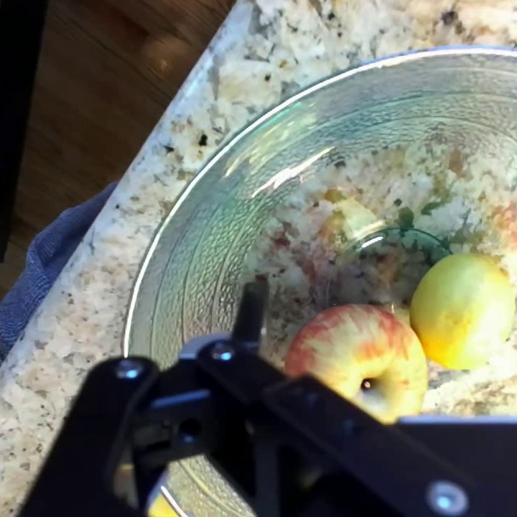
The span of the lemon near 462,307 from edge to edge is 5.9 cm.
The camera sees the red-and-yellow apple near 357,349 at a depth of 27.5 cm.
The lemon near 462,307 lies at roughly 29.3 cm from the camera.
